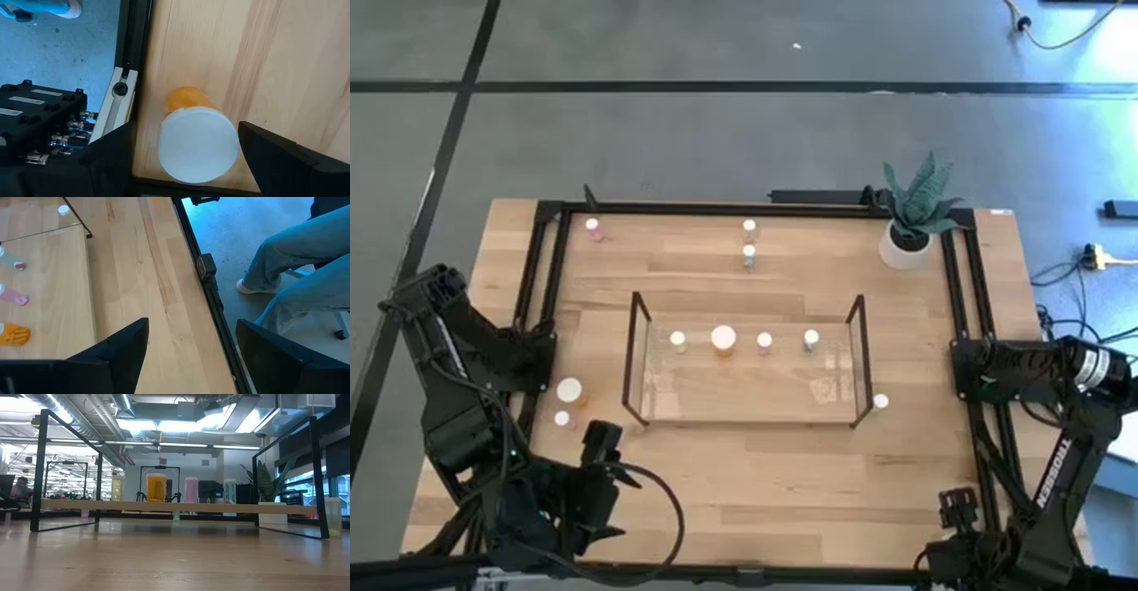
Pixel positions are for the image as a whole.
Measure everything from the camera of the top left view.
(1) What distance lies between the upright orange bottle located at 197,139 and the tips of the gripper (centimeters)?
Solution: 1.7 cm
